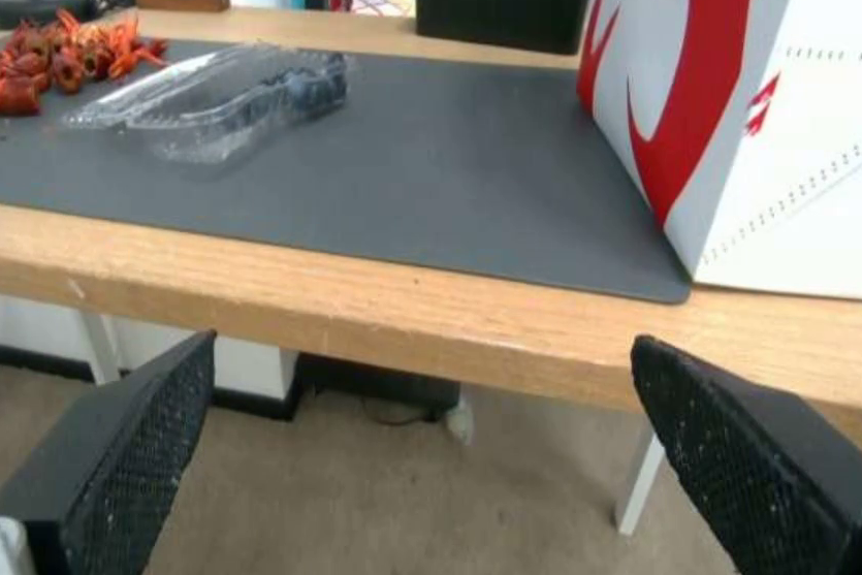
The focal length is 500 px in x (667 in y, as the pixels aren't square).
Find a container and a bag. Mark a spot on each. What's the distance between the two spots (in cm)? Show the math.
Container: at (213, 100), depth ~ 43.6 cm
Bag: at (751, 106), depth ~ 24.3 cm
Difference across the image ~ 33.5 cm
Depth difference = 43.6 - 24.3 = 19.3 cm
Distance = sqrt(difference across the image**2 + depth difference**2) = sqrt(33.5**2 + 19.3**2) = 38.7 cm
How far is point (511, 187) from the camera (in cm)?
37.7
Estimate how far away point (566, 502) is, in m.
1.146
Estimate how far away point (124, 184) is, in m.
0.369
